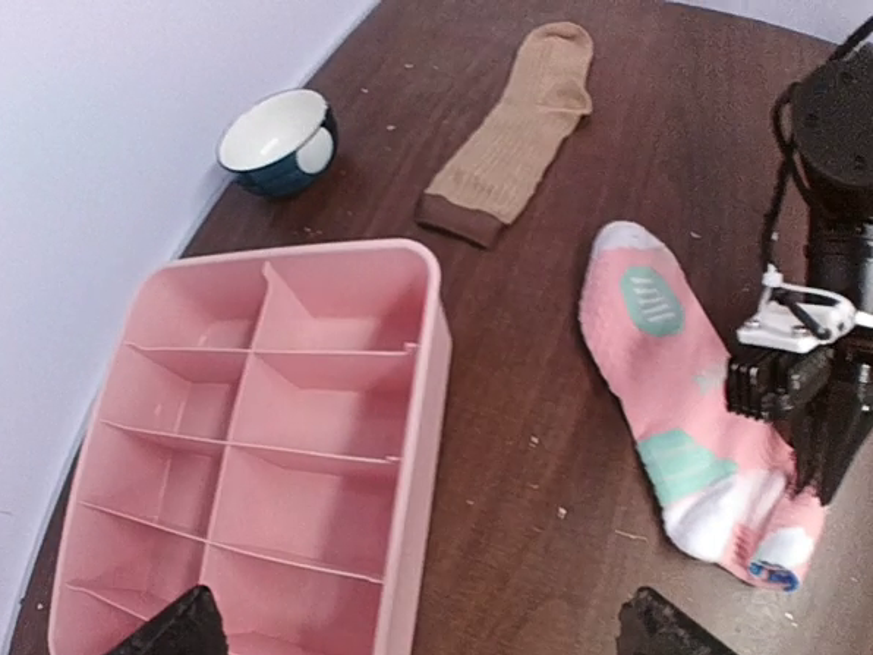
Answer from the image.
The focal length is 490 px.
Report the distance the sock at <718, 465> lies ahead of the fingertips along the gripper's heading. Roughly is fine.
14 centimetres
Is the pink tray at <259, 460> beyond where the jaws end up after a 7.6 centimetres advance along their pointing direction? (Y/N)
Y
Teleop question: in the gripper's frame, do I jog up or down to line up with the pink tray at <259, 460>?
Down
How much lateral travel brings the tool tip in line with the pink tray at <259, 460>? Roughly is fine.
Left by 10 centimetres
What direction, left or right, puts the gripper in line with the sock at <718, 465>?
Right
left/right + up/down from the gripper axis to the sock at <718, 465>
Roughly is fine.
Right by 17 centimetres / down by 7 centimetres
